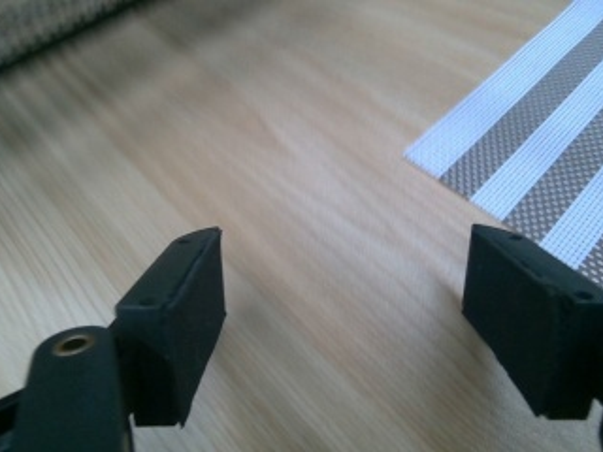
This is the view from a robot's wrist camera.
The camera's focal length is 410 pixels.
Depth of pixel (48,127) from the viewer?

150mm.

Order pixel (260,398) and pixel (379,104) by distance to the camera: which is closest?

Pixel (260,398).

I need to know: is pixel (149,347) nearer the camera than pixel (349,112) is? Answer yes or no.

Yes.

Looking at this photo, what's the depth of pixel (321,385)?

98mm.

